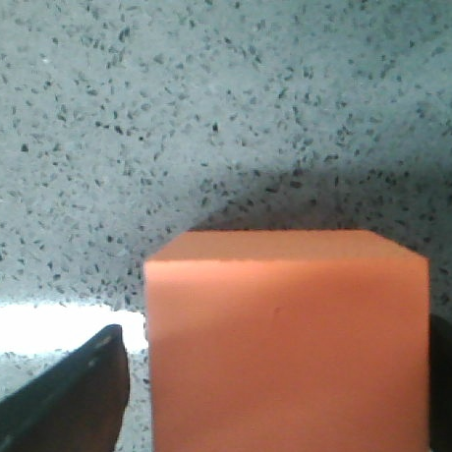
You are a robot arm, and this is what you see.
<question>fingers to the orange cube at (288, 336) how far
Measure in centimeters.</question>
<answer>~1.8 centimeters</answer>
